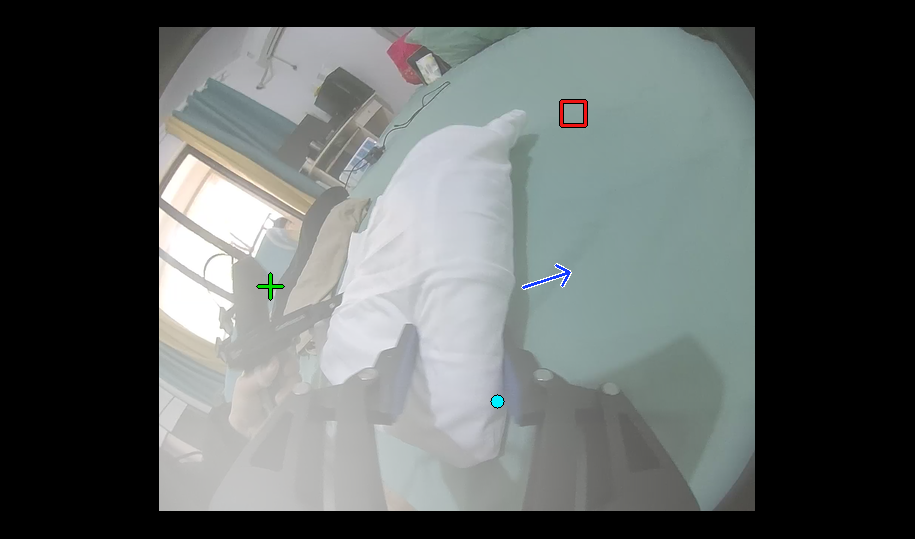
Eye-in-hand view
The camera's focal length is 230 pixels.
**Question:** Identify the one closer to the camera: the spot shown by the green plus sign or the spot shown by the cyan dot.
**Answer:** The spot shown by the cyan dot

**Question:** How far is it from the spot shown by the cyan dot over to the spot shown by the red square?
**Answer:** Roughly 8.9 in

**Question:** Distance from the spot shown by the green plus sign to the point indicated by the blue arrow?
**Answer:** Roughly 48.7 in

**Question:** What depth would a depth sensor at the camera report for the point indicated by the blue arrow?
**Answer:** Roughly 4.3 in

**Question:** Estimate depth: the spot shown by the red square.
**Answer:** Roughly 5.8 in

